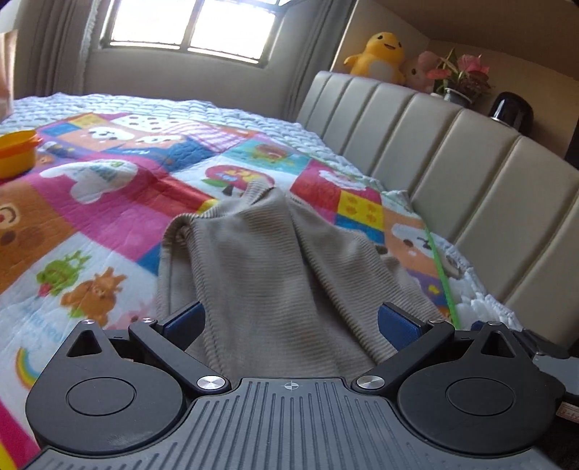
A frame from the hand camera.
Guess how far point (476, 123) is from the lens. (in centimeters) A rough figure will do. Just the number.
50

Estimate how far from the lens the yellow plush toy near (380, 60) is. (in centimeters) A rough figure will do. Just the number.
109

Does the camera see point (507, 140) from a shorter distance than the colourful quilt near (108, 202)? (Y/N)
N.

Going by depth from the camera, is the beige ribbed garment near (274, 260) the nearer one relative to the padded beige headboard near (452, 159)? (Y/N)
Y.

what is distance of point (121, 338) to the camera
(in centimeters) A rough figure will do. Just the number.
8

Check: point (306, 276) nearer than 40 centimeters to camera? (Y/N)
Y.

